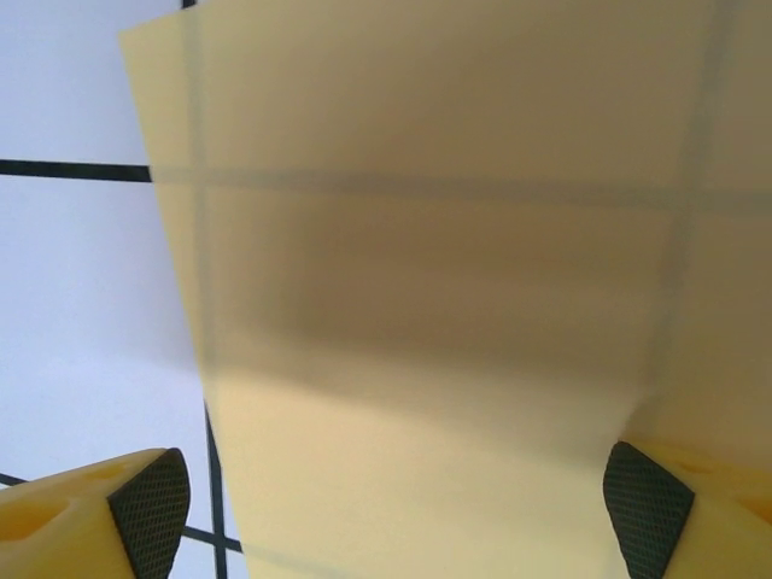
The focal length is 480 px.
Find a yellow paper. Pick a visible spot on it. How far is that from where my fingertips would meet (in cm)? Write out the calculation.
Where the fingertips would meet: pixel (396, 470), depth ≈ 9.3 cm
Yellow paper: pixel (422, 308), depth ≈ 10.2 cm
Forward = object depth - fingertip depth = 10.2 - 9.3 = 0.9 cm
Right of the fingertips ≈ 0.6 cm
Down from the fingertips ≈ -3.2 cm
Total distance = sqrt(forward^2 + right^2 + down^2) = sqrt(0.9^2 + 0.6^2 + (-3.2)^2) = 3.4 cm
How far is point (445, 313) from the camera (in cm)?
10.1
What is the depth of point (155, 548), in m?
0.085
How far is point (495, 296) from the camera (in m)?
0.097
